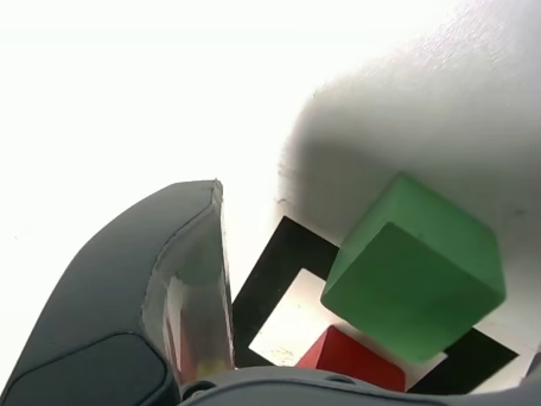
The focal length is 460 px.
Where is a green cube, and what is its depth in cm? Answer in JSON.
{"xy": [418, 268], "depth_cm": 13.7}
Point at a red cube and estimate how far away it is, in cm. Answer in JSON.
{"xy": [351, 357], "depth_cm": 20.0}
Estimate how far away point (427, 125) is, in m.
0.154
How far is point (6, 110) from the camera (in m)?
0.230
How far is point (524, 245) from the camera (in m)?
0.160
